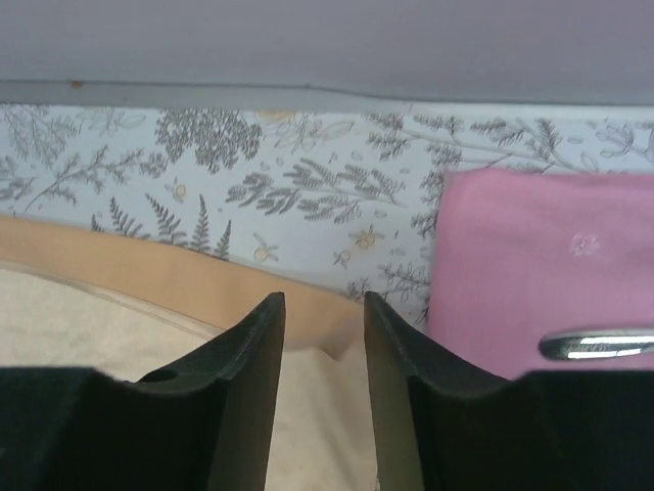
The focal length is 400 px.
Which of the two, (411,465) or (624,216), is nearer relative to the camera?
(411,465)

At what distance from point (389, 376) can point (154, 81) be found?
0.934 feet

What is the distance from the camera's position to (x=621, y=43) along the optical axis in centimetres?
17.1

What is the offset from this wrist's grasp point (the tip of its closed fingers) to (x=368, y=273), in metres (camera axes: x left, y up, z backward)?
(-0.024, 0.006, -0.073)

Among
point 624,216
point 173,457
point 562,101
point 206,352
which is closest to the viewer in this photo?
point 173,457

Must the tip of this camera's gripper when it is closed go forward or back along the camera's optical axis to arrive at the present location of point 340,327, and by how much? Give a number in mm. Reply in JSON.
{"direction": "forward", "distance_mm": 74}

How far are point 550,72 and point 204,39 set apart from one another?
183mm

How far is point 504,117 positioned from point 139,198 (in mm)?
233

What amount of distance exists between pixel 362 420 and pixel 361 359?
32mm

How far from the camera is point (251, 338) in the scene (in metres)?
0.10

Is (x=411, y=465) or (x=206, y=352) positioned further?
(x=206, y=352)

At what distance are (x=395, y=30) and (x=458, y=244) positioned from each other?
0.352 feet

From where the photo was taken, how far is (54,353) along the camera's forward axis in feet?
0.92

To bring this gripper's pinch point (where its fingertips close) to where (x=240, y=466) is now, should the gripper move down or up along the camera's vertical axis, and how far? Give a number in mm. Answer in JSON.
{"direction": "down", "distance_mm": 22}

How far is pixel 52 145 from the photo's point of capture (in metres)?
0.30

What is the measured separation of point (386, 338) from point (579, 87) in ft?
0.60

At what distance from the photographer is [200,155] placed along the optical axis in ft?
0.86

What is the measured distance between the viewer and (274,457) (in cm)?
22.6

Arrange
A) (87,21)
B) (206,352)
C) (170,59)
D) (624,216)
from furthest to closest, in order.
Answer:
(170,59)
(87,21)
(624,216)
(206,352)

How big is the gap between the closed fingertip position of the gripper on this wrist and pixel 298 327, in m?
0.09

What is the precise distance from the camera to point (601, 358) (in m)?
0.18

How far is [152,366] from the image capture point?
256 millimetres

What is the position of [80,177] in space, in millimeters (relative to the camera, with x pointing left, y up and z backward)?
(181, 53, -291)

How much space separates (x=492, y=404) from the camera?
4.2cm

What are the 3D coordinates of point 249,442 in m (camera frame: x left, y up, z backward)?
(0.016, -0.041, -0.084)

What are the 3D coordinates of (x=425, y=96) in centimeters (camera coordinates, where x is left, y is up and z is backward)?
(-5.5, 8.6, -22.6)

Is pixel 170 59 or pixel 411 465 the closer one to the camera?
pixel 411 465
